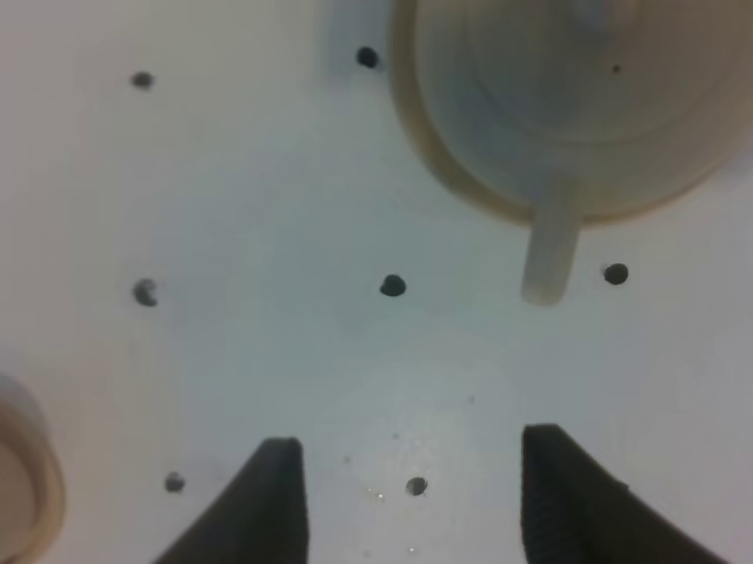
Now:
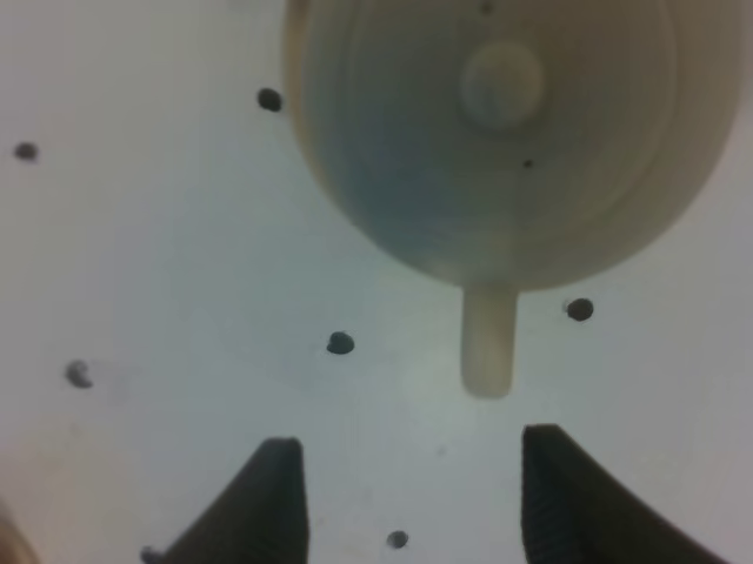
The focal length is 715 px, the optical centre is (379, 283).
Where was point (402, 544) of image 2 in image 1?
[421, 491]
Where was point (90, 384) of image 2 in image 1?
[154, 303]
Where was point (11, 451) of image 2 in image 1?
[63, 362]
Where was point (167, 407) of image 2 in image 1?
[222, 332]
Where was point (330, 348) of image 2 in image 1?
[382, 289]
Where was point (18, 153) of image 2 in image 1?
[134, 81]
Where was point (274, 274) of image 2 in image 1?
[343, 214]
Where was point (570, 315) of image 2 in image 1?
[606, 278]
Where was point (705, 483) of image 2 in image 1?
[713, 455]
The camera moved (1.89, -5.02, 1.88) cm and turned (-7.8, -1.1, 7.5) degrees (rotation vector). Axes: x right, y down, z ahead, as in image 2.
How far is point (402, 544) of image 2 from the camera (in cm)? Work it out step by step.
In image 1: (421, 491)
Lens distortion: small
Without the rotation = (421, 491) rotated by (7.8, 1.1, -7.5) degrees = (453, 381)
Parallax in y = 381 - 544 = -163 px
Pixels from centre = 381 - 283 = 98 px
Depth = (focal length × move down - pixels from centre × move ahead) / parallax = (715 × (-5.02) - 98 × 1.88) / (-163) = (-3589.3 - 184.24) / (-163) = -3773.54 / (-163) = 23.2 cm
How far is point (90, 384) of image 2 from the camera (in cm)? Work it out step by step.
In image 1: (154, 303)
Lens distortion: small
Without the rotation = (154, 303) rotated by (7.8, 1.1, -7.5) degrees = (167, 234)
Parallax in y = 234 - 384 = -150 px
Pixels from centre = 234 - 283 = -49 px
Depth = (focal length × move down - pixels from centre × move ahead) / parallax = (715 × (-5.02) - (-49) × 1.88) / (-150) = (-3589.3 - (-92.12)) / (-150) = -3497.18 / (-150) = 23.3 cm
